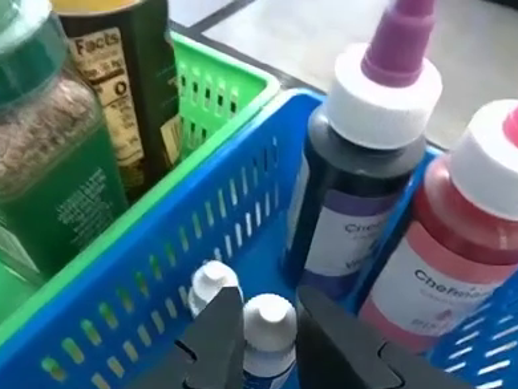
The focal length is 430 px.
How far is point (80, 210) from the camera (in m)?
0.14
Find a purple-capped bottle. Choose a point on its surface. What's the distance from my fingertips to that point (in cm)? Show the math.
Where the fingertips would meet: at (277, 310), depth ≈ 10.9 cm
Purple-capped bottle: at (365, 144), depth ≈ 11.3 cm
Forward = object depth − fingertip depth = 11.3 − 10.9 = 0.4 cm
Right of the fingertips ≈ 2.3 cm
Down from the fingertips ≈ -4.3 cm
Distance = √(forward² + right² + down²) = √(0.4² + 2.3² + (-4.3)²) = 4.9 cm
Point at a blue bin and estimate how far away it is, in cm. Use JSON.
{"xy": [102, 329], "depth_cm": 13.0}
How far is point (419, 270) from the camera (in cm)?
12.5
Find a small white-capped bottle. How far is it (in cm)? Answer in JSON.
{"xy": [268, 310], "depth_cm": 10.3}
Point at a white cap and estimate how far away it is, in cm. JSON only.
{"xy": [513, 183], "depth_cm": 9.4}
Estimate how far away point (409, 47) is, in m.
0.10
